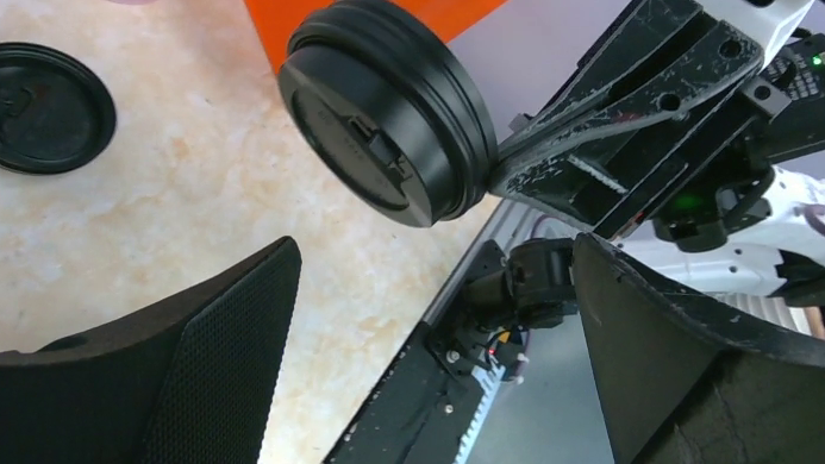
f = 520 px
### Measured only along the gripper's pointing direction, how far away from the fingertips is the round black lid at pixel (x=29, y=101) (millimetres)?
181 millimetres

### distance left right from fingers to the round black lid at pixel (x=29, y=101) (millimetres)?
277 millimetres left

